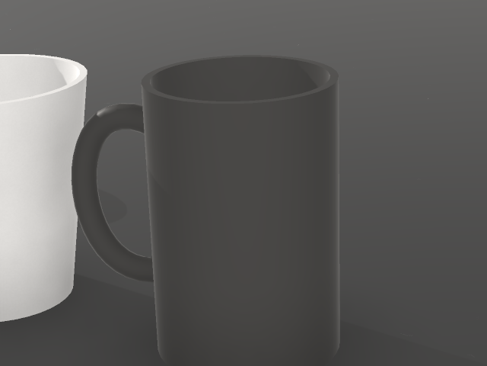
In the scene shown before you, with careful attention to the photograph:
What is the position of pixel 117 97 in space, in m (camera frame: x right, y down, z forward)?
(-0.086, -0.058, 0.783)

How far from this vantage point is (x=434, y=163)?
24.76 inches

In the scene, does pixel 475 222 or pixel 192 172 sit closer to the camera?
pixel 192 172

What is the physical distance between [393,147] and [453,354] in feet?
0.827

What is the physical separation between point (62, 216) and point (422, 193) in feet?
0.680

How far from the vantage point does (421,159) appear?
63.6cm

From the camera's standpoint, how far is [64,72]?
0.482m

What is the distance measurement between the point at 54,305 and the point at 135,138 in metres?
0.234

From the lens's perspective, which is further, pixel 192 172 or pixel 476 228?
pixel 476 228

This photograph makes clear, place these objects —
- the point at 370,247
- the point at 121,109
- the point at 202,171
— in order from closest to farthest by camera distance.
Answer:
the point at 202,171, the point at 121,109, the point at 370,247

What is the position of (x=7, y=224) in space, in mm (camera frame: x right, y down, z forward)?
(-91, 16, 441)

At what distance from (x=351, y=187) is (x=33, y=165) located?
8.32 inches

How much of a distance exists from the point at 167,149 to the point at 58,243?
0.097m

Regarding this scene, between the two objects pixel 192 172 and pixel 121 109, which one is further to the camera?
pixel 121 109

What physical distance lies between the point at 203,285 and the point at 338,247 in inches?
2.12

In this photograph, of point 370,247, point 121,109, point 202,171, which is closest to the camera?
point 202,171

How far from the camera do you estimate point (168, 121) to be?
0.382m

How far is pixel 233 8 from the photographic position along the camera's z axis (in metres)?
1.080

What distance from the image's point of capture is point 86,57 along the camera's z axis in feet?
2.961

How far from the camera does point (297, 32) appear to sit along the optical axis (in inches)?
38.07

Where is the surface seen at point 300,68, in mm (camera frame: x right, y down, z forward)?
(21, -43, 424)

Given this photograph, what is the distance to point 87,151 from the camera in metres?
0.431

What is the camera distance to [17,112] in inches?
16.67
